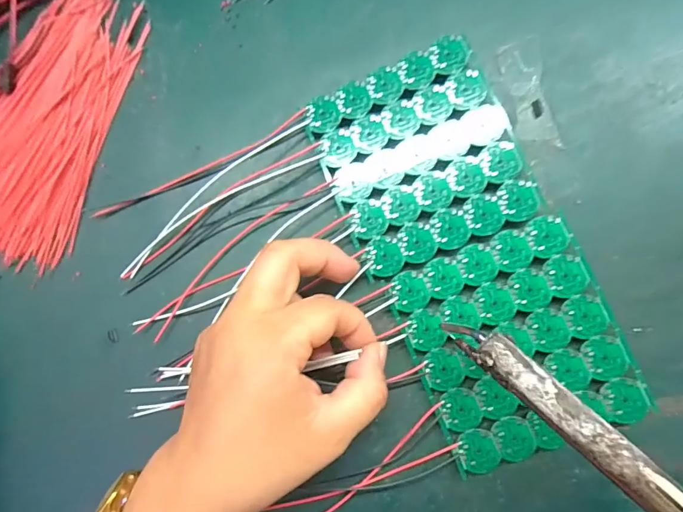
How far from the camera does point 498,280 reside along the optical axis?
225 mm

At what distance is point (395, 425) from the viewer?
22.3 centimetres

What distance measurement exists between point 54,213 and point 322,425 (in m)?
0.209

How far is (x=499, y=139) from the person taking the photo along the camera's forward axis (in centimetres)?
23.5

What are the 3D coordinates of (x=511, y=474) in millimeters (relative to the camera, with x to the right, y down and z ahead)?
(86, 112, 217)

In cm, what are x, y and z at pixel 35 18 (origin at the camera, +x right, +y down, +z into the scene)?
(-19.4, -14.9, 26.3)

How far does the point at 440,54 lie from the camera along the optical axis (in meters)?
0.243

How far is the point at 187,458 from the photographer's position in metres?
0.169

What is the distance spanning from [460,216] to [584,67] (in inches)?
4.05

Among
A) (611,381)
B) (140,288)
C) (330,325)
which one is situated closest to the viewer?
(330,325)

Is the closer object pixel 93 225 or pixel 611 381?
pixel 611 381

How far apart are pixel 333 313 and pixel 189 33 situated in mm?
198

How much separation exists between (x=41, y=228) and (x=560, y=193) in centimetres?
29.7

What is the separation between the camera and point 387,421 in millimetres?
224

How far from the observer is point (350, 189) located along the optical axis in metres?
0.235

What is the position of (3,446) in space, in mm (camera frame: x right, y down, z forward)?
(-212, 120, 236)

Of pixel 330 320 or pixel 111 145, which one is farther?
pixel 111 145

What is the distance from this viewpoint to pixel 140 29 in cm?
26.2

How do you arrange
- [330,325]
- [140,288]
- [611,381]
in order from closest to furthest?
[330,325] < [611,381] < [140,288]

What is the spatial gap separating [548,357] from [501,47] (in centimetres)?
16.6

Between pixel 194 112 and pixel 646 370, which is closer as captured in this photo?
pixel 646 370

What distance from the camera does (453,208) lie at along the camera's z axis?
231 mm

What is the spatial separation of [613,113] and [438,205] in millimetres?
102
